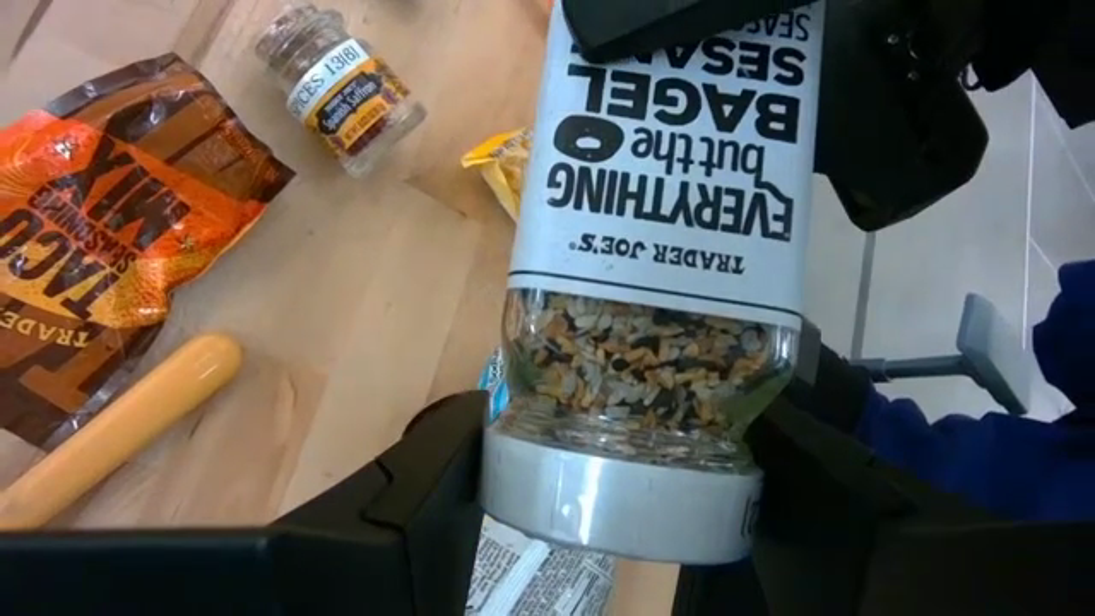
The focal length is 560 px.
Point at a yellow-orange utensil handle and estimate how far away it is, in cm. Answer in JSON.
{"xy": [180, 384], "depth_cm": 19.2}
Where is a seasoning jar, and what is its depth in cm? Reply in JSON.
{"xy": [351, 101], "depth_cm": 20.4}
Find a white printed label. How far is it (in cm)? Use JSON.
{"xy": [668, 197], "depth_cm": 7.5}
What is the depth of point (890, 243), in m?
2.30
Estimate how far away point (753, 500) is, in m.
0.07
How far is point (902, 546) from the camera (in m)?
0.06
